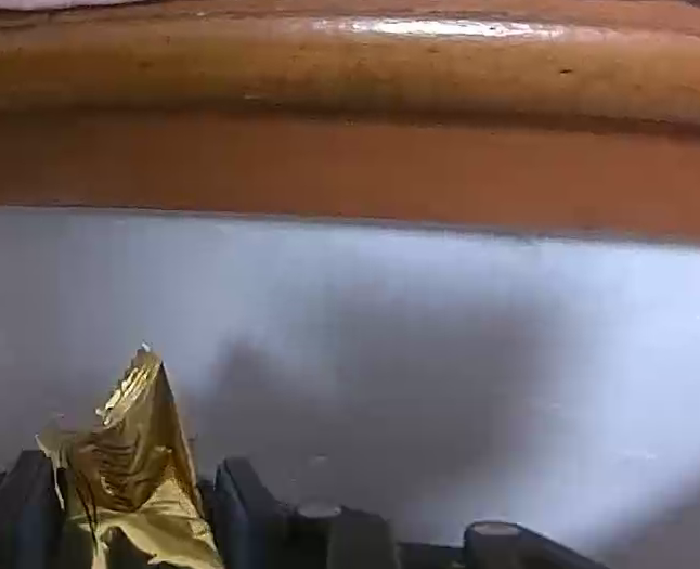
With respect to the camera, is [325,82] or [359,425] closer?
[325,82]

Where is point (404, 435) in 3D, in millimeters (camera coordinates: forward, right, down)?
(305, 22, 57)

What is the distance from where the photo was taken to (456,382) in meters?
0.279

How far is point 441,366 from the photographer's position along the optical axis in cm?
27.4

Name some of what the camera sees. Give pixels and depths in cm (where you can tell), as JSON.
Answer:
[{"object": "crumpled gold foil wrapper", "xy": [130, 520]}, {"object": "wooden bed rail", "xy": [250, 76], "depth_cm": 17.0}]

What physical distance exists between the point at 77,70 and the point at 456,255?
0.120m

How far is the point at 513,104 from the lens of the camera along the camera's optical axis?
171mm

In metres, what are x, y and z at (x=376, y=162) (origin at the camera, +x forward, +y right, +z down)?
(0.196, 0.007, -0.030)

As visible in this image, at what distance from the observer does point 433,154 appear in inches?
7.54

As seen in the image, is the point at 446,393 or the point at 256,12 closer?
the point at 256,12

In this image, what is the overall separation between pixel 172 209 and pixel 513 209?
98 millimetres

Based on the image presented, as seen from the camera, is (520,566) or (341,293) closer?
(520,566)

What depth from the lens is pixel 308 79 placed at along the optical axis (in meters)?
0.170

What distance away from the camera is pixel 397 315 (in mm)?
258

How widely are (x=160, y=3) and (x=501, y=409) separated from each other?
0.612 feet

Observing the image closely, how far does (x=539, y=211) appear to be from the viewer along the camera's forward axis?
0.203m

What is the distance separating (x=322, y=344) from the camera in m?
0.271
